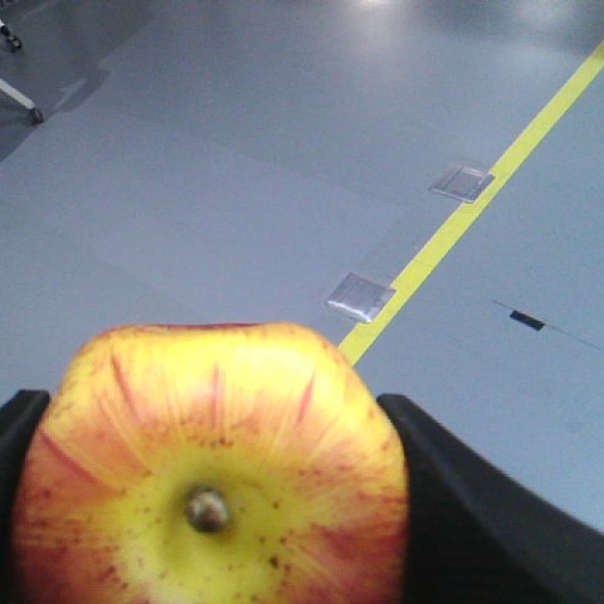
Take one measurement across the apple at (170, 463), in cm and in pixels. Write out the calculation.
Physical size ≈ 6.1 cm
Opposite edges: (25, 463), (404, 463)
Apparent size = 404 - 25 = 379 px
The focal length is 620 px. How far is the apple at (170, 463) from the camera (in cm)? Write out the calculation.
Depth = focal length * physical size / apparent size = 620 * 6.1 / 379 = 10.0 cm
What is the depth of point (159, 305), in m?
1.60
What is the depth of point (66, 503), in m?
0.10
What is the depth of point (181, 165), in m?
2.00
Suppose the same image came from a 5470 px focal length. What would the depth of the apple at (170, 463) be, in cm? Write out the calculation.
Depth = focal length * physical size / apparent size = 5470 * 6.1 / 379 = 88.0 cm
